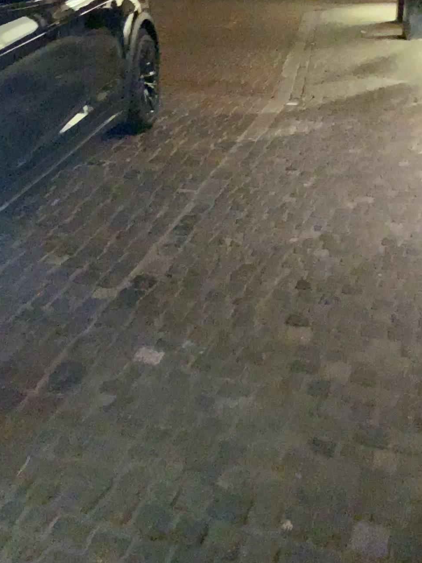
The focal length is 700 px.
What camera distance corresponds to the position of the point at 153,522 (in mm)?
1779

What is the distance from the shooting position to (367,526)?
176cm

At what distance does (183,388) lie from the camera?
2.32 metres

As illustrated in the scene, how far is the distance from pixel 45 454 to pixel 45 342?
63cm

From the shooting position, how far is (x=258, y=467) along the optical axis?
1.96 m

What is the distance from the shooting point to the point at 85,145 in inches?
180

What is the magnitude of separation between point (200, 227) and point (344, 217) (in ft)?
2.60

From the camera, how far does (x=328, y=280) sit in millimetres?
3041

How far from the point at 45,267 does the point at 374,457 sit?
173cm

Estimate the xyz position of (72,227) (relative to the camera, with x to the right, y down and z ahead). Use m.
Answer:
(-0.70, -0.27, 3.53)

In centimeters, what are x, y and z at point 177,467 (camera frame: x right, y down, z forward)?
(-10, 52, 197)

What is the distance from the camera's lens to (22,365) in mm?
2430

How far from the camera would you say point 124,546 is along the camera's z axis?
171cm

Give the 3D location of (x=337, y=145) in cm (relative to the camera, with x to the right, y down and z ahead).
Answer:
(91, -98, 497)

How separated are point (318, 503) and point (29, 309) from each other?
1.45 m

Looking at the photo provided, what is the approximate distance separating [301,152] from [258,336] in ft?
8.21

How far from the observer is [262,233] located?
3505 millimetres

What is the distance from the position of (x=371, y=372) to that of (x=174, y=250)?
1250 mm
